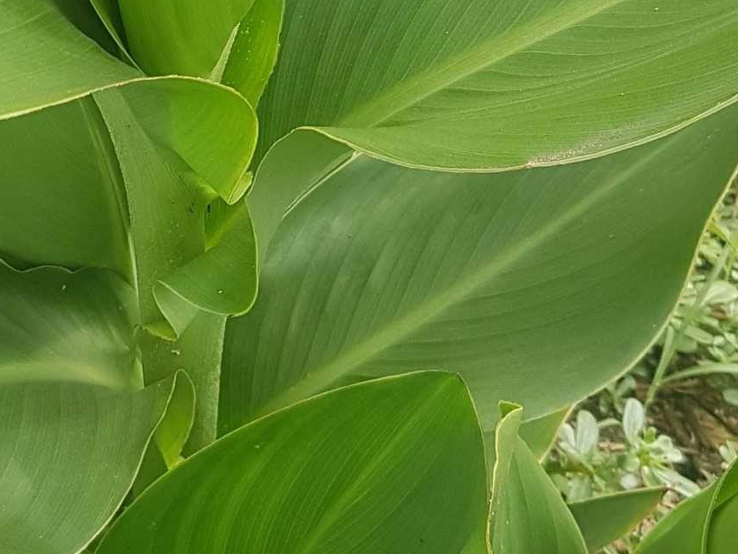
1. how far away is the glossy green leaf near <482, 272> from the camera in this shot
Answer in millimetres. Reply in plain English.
Depth: 717 mm.
